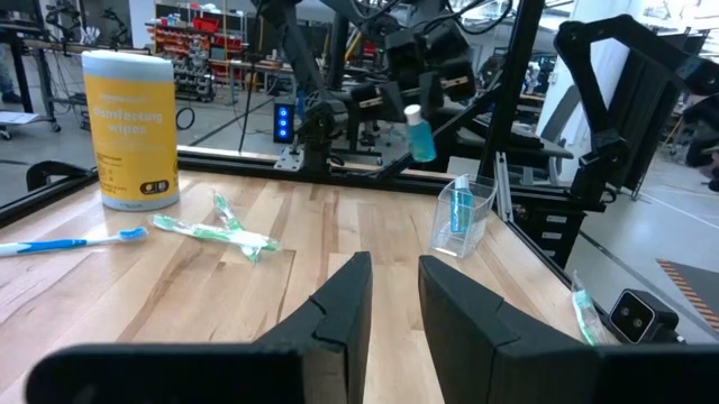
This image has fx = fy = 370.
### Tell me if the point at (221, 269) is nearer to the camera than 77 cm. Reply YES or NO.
YES

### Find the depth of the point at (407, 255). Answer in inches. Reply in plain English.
Looking through the camera, the point at (407, 255) is about 16.7 in away.

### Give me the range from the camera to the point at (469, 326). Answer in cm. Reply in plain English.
From the viewpoint of this photo, the point at (469, 326) is 6.8 cm away.

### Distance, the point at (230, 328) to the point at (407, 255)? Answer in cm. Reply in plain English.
The direct distance between the point at (230, 328) and the point at (407, 255) works out to 20.8 cm.

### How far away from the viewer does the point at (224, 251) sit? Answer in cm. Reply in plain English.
In this image, the depth of the point at (224, 251) is roughly 39.0 cm.

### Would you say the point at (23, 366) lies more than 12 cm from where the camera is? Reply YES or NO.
YES

